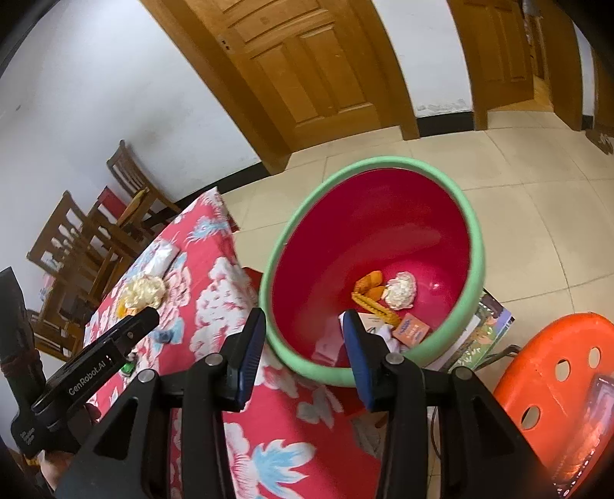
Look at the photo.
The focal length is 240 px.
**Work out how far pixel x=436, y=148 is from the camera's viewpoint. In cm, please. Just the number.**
99.2

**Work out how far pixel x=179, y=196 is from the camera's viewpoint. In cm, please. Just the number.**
183.9

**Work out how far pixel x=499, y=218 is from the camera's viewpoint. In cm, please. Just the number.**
65.7

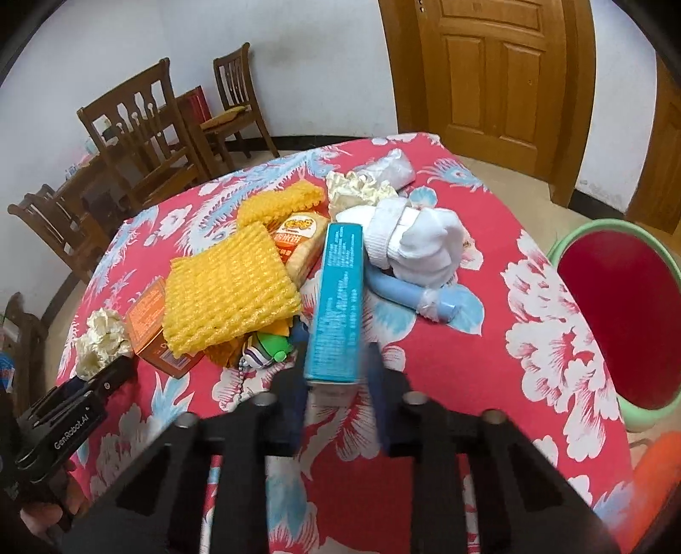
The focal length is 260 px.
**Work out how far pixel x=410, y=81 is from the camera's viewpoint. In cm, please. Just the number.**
98.6

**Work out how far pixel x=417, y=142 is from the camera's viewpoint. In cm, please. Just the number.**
31.9

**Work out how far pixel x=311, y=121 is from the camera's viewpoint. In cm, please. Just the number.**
147.7

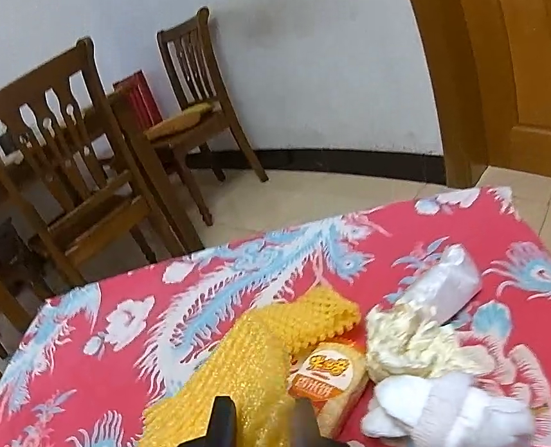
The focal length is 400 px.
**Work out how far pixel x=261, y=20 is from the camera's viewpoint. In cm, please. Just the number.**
154.0

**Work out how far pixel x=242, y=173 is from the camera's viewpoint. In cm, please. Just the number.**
220.1

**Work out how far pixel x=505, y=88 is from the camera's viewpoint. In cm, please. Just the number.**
123.9

